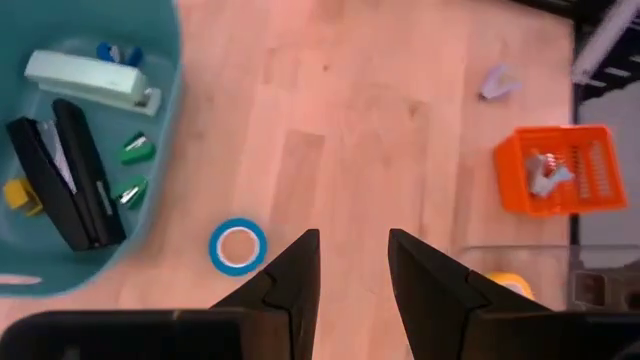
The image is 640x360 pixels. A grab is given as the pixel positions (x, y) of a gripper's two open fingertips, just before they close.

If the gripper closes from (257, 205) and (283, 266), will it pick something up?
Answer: No

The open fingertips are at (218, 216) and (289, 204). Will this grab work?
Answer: No

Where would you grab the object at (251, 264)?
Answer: [[223, 213], [253, 279]]

